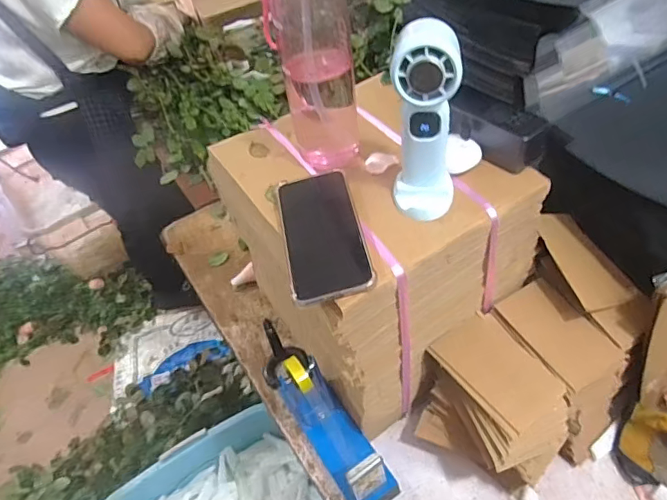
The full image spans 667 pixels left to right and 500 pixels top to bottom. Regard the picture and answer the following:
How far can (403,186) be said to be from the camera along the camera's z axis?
20.13 inches

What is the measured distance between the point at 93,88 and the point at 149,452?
3.375 feet

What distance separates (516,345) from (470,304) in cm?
7.3

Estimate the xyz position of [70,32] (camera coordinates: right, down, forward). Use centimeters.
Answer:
(-53.7, -45.1, 108.3)

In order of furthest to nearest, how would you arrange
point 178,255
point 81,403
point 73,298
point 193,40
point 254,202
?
point 73,298 → point 81,403 → point 193,40 → point 178,255 → point 254,202

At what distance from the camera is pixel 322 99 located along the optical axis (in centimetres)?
51.3

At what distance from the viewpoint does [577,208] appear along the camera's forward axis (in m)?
0.616

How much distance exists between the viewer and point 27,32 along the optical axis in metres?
1.129

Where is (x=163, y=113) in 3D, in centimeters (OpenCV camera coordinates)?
(-39.1, -32.0, 119.7)

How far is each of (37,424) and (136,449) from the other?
1.943 ft

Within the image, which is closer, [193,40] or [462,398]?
[462,398]

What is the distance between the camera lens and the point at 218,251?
3.107ft

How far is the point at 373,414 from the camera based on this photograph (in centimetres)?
60.1

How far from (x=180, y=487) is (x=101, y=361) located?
3.039ft

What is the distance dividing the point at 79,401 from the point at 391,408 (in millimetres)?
1634

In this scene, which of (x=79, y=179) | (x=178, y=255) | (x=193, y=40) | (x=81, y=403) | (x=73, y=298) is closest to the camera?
(x=178, y=255)

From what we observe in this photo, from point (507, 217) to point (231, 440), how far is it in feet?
3.300

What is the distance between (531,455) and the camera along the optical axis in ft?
1.625

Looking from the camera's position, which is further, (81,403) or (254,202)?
(81,403)

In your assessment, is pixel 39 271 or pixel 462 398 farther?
pixel 39 271

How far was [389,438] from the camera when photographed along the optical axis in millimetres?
653

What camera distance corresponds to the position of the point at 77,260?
208.9 centimetres

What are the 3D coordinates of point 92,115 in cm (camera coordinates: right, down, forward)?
(-59.9, -33.8, 130.8)
